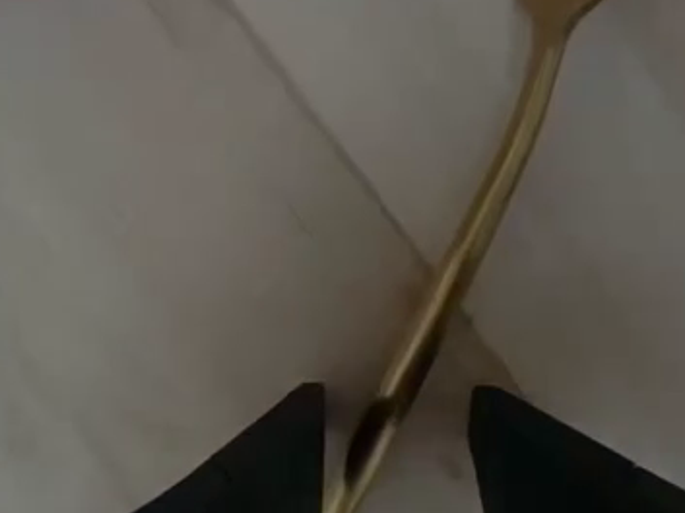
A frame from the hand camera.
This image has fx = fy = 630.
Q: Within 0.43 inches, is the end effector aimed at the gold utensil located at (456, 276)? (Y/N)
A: N
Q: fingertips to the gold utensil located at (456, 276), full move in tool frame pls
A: right 0.3 inches; up 0.9 inches; forward 0.3 inches
